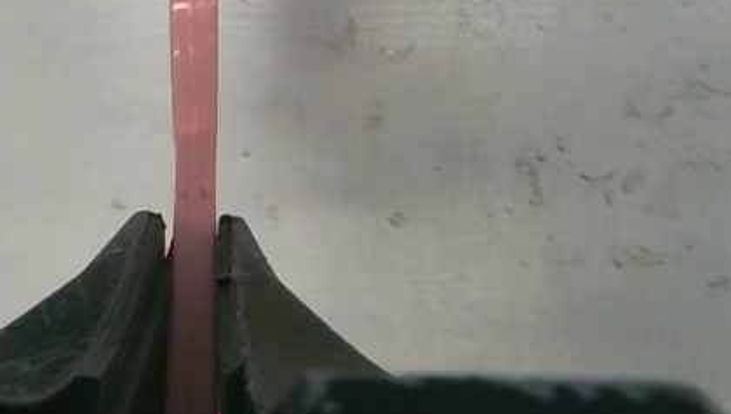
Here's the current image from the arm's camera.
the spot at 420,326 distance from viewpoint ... 0.370 m
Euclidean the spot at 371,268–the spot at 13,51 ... 0.210 m
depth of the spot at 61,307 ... 0.090 m
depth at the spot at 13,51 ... 0.355 m
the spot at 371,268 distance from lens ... 0.366 m
